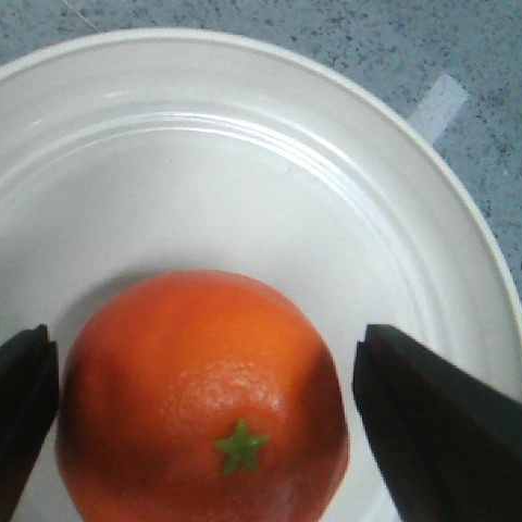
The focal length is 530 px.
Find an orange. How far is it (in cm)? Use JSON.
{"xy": [202, 415], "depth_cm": 10.1}
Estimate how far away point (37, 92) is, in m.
0.150
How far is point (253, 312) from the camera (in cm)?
11.5
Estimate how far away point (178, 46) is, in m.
0.160
